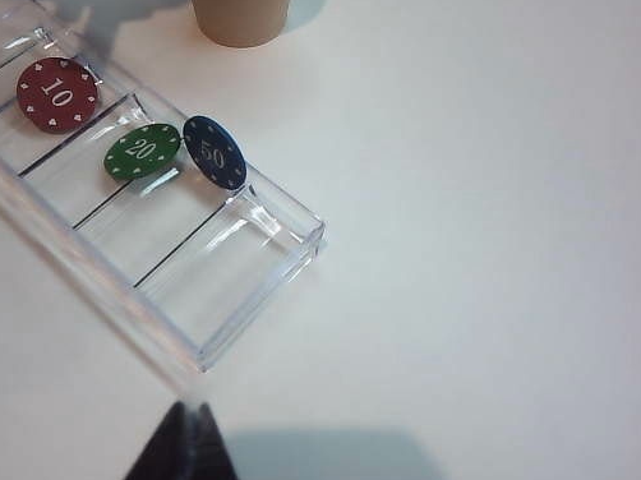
Operator: open gripper how much for the chip at pixel x=56, y=93?
Robot: I'd say 3.9 centimetres.
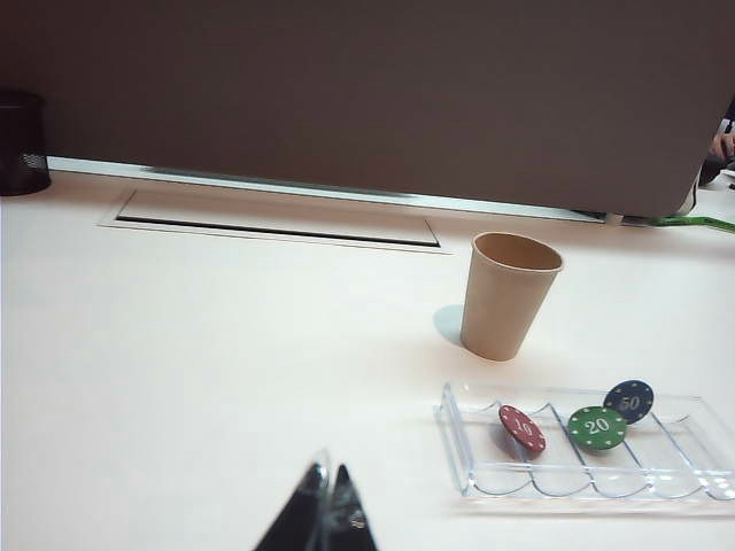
Operator: open gripper how much for the cup at pixel x=513, y=269?
Robot: I'd say 5.9 centimetres.
